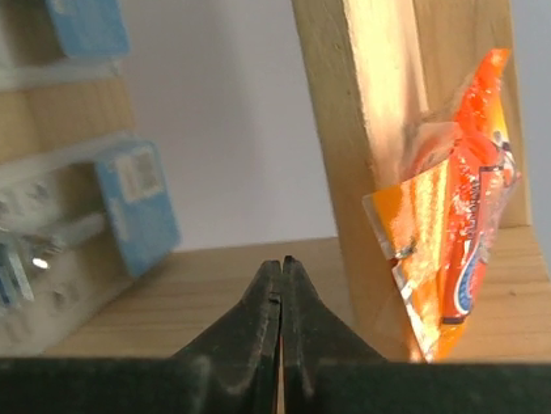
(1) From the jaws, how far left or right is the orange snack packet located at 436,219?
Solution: Right: 1.5 in.
